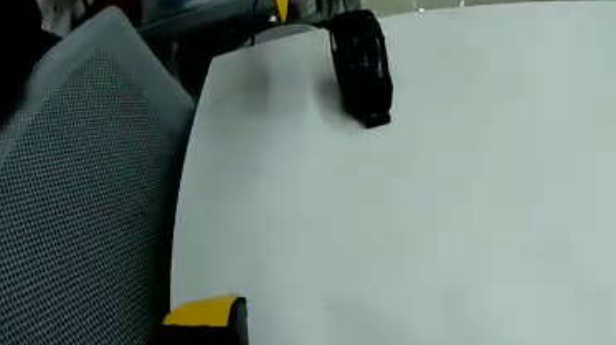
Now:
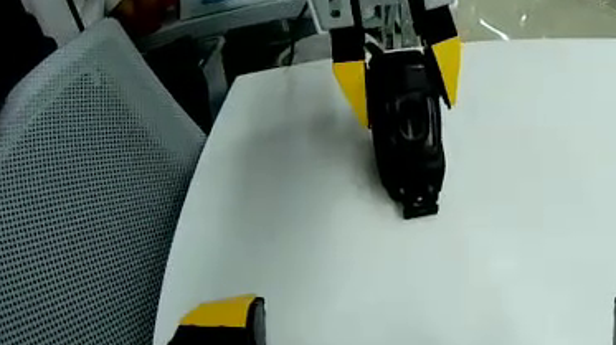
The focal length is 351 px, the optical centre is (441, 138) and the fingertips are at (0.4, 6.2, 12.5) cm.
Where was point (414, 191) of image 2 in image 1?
[370, 110]
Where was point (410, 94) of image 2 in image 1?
[364, 34]
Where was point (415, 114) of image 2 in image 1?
[368, 49]
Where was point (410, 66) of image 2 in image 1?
[361, 22]
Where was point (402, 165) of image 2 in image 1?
[360, 85]
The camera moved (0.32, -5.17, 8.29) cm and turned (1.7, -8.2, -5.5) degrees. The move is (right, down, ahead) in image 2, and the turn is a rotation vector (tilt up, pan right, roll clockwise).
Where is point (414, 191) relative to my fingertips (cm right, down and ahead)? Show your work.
Match in image 1: (370, 110)
Lens distortion: small
Without the rotation = (370, 110) rotated by (-1.7, 8.2, 5.5) degrees = (424, 117)
Parallax in y = 117 - 191 = -74 px
Pixels from centre = 117 - 138 = -21 px
Depth = (focal length · move down - pixels from centre · move ahead) / parallax = (351 · (-5.17) - (-21) · 8.29) / (-74) = (-1814.67 - (-174.09)) / (-74) = -1640.58 / (-74) = 22.2 cm
Right of the camera = (x - centre x) · depth / focal length = (414 - 441) · 22.2 / 351 = -1.7 cm
Down from the camera = (y - centre y) · depth / focal length = (191 - 138) · 22.2 / 351 = 3.4 cm
Offset = (right, down, depth) - fingertips = (-1.7, 3.4, 22.2) - (0.4, 6.2, 12.5) = (-2.1, -2.8, 9.7) cm
Between the fingers? no
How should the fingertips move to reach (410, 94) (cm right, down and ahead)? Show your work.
Match in image 1: (364, 34)
Lens distortion: too large to triangulate
Depth ≈ 21.5 cm
Right of the camera = (x - centre x) · depth / focal length = (410 - 441) · 21.5 / 351 = -1.9 cm
Down from the camera = (y - centre y) · depth / focal length = (94 - 138) · 21.5 / 351 = -2.7 cm
Offset = (right, down, depth) - fingertips = (-1.9, -2.7, 21.5) - (0.4, 6.2, 12.5) = (-2.3, -8.9, 9.0) cm
Between the fingers? no
